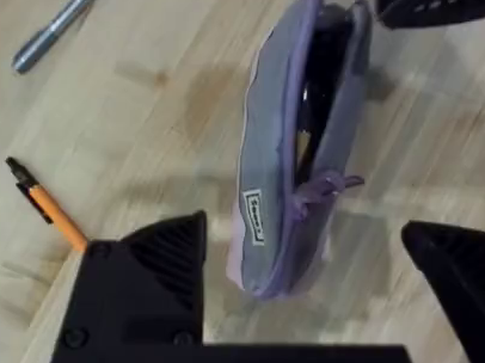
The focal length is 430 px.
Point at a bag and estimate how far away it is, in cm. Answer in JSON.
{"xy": [289, 178], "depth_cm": 26.6}
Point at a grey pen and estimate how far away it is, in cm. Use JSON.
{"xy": [62, 22], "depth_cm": 37.1}
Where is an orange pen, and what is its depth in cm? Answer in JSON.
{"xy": [44, 201], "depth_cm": 36.0}
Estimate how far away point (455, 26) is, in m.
0.374
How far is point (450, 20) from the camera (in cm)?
18.3
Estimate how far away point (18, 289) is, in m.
0.363
